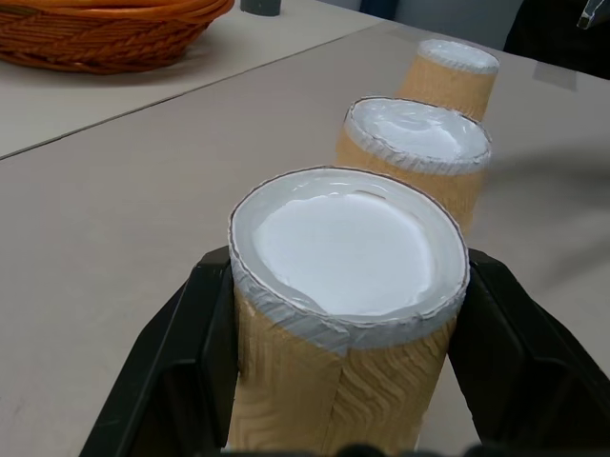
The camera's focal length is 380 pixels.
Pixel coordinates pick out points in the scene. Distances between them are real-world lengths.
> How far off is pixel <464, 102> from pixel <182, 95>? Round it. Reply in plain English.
It comes to 0.22 m.
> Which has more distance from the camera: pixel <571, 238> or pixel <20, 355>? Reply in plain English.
It's pixel <571, 238>.
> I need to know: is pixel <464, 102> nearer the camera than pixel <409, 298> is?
No.
